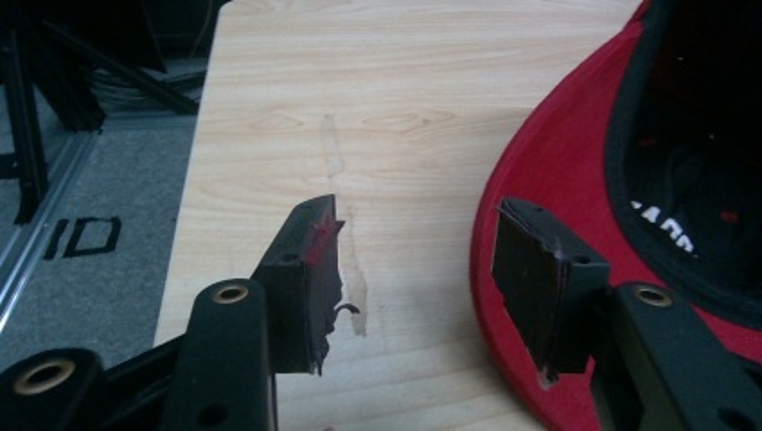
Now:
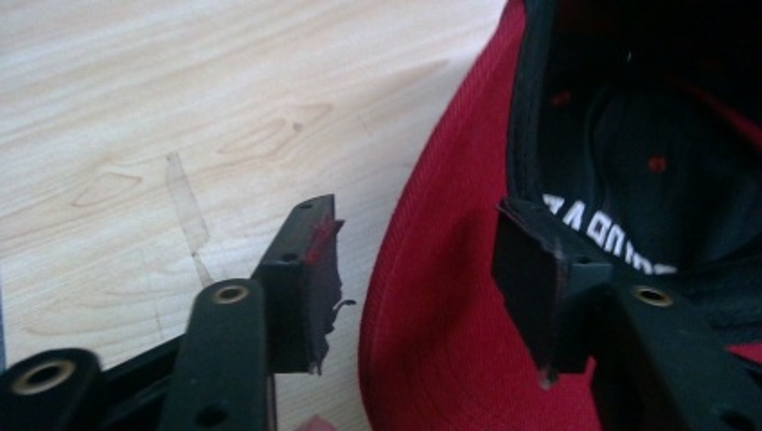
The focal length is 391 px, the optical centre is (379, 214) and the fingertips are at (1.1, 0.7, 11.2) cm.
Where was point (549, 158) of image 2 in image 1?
[633, 171]
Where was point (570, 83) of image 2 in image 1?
[657, 135]
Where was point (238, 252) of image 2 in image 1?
[363, 184]
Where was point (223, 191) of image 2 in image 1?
[361, 145]
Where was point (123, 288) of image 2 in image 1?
[273, 182]
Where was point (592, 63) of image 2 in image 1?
[676, 129]
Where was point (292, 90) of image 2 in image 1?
[427, 99]
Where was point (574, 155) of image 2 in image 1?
[656, 174]
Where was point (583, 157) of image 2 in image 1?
[664, 177]
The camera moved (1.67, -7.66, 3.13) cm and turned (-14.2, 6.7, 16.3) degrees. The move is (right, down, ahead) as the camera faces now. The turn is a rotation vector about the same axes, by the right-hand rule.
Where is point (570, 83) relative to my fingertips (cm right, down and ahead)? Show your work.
In image 1: (657, 135)
Lens distortion: small
Without the rotation = (657, 135) rotated by (14.2, -6.7, -16.3) degrees = (571, -37)
Shift in y = -37 − 83 = -120 px
Pixels from centre = -37 − 214 = -251 px
Depth = (focal length × move down − pixels from centre × move ahead) / shift = (391 × (-7.66) − (-251) × 3.13) / (-120) = (-2995.06 − (-785.63)) / (-120) = -2209.43 / (-120) = 18.4 cm
Right of the camera ≈ 9.1 cm
Down from the camera ≈ -6.3 cm
Offset = (right, down, depth) − fingertips = (9.1, -6.3, 18.4) − (1.1, 0.7, 11.2) = (8.0, -7.0, 7.2) cm
Is that point where the fingertips would close? no
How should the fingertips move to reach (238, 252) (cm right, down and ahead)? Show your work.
In image 1: (363, 184)
Lens distortion: small
Without the rotation = (363, 184) rotated by (14.2, -6.7, -16.3) degrees = (293, 96)
Shift in y = 96 − 252 = -156 px
Pixels from centre = 96 − 214 = -118 px
Depth = (focal length × move down − pixels from centre × move ahead) / shift = (391 × (-7.66) − (-118) × 3.13) / (-156) = (-2995.06 − (-369.34)) / (-156) = -2625.72 / (-156) = 16.8 cm
Right of the camera = (x − centre x) × depth / focal length = (238 − 379) × 16.8 / 391 = -6.1 cm
Down from the camera = (y − centre y) × depth / focal length = (252 − 214) × 16.8 / 391 = 1.6 cm
Offset = (right, down, depth) − fingertips = (-6.1, 1.6, 16.8) − (1.1, 0.7, 11.2) = (-7.2, 0.9, 5.6) cm
Is that point where the fingertips would close? no
